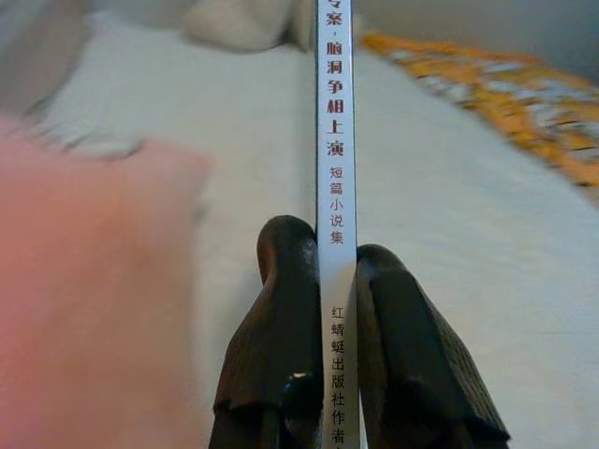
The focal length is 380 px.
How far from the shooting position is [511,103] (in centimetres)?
90.3

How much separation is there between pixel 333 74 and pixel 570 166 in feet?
2.433

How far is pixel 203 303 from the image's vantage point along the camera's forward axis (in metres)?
0.319

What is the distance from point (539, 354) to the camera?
336 mm

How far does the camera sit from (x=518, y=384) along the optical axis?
0.308 m

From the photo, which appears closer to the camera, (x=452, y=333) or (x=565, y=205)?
(x=452, y=333)

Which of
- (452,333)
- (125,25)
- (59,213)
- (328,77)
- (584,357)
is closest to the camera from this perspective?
(452,333)

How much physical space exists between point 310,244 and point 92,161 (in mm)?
206

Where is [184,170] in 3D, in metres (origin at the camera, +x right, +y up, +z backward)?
(-0.095, 0.044, -0.307)

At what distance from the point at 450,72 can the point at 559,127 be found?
1.067 feet

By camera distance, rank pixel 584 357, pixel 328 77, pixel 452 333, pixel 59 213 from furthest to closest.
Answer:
pixel 584 357 → pixel 59 213 → pixel 328 77 → pixel 452 333

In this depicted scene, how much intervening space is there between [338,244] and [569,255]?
502 mm

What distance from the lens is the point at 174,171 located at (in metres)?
0.291

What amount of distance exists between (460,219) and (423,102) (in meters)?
0.443

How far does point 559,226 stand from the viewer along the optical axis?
52.8cm

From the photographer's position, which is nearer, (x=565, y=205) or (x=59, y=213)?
(x=59, y=213)

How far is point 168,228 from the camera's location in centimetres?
24.2

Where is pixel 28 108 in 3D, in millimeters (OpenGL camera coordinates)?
(-363, 156, -504)

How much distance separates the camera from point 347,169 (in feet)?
0.305

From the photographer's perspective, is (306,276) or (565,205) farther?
(565,205)

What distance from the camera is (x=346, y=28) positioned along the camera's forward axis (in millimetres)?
98

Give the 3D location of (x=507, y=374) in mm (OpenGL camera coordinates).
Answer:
(167, -121, -313)

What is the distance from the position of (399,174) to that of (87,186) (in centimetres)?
44.1
